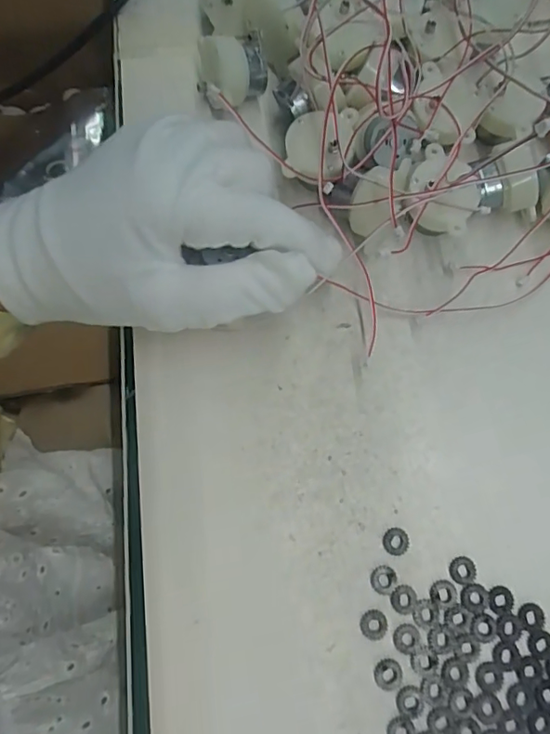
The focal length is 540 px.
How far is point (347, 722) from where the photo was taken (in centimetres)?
21.5

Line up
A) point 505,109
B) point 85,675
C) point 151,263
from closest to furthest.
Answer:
point 151,263 < point 505,109 < point 85,675

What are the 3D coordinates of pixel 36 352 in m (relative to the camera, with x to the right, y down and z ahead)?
(-0.181, -0.012, 0.420)

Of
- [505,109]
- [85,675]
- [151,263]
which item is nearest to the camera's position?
[151,263]

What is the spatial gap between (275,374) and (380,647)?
116mm

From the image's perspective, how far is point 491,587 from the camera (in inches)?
8.83

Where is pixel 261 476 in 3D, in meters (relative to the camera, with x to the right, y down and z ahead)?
(-0.005, 0.045, 0.231)

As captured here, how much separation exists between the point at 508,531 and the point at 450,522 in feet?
0.081

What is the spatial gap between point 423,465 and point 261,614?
8.9cm

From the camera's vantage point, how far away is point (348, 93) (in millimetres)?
242

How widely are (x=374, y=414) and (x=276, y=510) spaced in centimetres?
5.9

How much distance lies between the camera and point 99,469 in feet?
1.265

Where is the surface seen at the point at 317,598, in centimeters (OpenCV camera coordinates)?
(1.7, 9.2, 22.3)

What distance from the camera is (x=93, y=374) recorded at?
17.16 inches

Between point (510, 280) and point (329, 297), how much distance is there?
88mm

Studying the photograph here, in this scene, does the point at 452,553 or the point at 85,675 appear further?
the point at 85,675

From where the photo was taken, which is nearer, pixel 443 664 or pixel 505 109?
pixel 443 664

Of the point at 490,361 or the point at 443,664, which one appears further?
the point at 490,361

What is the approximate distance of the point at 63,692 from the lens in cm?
29.0

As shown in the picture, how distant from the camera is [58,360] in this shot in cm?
42.6

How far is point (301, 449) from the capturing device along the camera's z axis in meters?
0.236

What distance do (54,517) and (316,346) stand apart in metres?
0.224

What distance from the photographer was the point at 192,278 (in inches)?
8.34
